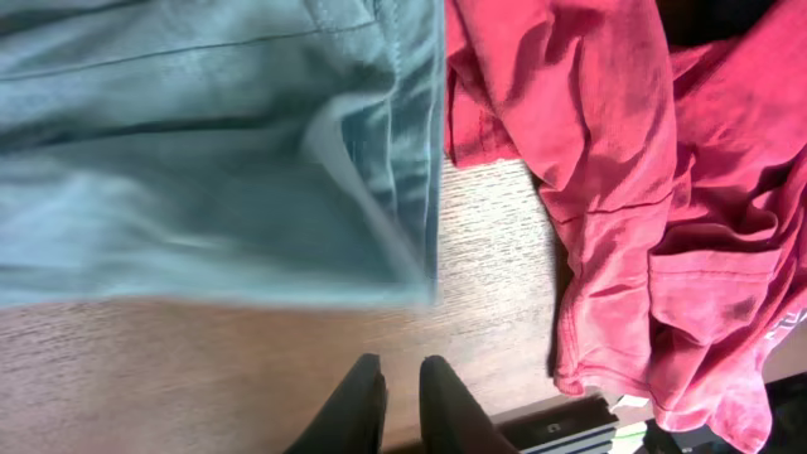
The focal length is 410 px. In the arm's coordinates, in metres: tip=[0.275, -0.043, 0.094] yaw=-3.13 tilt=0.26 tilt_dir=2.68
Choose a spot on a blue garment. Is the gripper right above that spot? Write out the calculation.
Blue garment: pixel (222, 124)
Spot straight below the gripper: (351, 201)
Gap right in the image ≈ -0.046 m
Gap up in the image ≈ 0.033 m
Image right, in the arm's axes = (cos(yaw), sin(yaw)) = (cos(-3.13), sin(-3.13)) = (-1.000, -0.012)
Image up, in the arm's axes = (-sin(yaw), cos(yaw)) = (0.012, -1.000)
Move = gap right × image right + gap up × image up = -0.046 × (-1.000, -0.012) + 0.033 × (0.012, -1.000) = (0.046, -0.032) m
New position = tip + move = (0.275, -0.043) + (0.046, -0.032) = (0.321, -0.075) m
Distance to move = √(0.046² + (-0.032)²) = 0.056 m
Lined up (within 0.02 m)? 0.056 ≥ 0.02, so no
